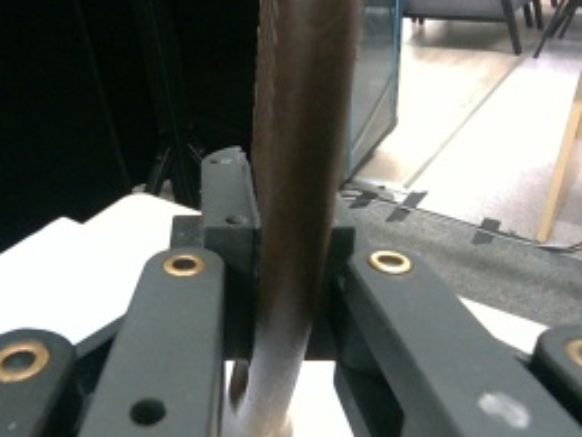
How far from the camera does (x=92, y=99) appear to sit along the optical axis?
1252 mm

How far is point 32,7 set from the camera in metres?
1.043

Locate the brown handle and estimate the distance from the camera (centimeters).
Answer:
[303, 101], 5.8 centimeters

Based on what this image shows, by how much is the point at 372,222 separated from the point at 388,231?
0.234ft

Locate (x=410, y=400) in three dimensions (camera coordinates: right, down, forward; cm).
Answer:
(1.4, 2.2, 6.2)

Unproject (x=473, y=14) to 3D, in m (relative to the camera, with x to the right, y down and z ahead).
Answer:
(1.061, -1.204, 2.988)

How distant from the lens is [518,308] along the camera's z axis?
1360 millimetres

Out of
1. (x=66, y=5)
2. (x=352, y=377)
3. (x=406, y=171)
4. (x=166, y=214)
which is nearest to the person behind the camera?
(x=352, y=377)

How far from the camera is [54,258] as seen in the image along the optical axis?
45.8cm

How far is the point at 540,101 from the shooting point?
7.876 ft

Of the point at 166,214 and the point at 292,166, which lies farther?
the point at 166,214

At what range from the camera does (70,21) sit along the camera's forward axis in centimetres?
113.7

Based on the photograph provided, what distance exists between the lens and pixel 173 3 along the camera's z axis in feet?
4.239

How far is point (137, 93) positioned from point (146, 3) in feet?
0.841

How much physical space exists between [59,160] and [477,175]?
1.459m

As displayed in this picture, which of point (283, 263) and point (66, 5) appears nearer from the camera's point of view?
point (283, 263)

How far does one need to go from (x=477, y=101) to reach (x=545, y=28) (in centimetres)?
124.3

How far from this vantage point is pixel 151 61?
134.4 cm
